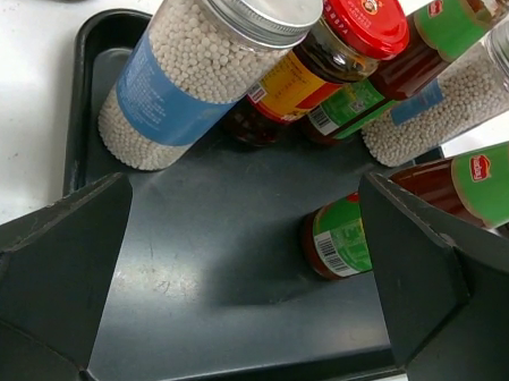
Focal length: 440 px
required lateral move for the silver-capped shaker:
left
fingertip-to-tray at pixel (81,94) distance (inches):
5.6
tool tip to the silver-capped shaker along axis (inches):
2.4
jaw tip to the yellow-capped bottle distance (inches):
5.3
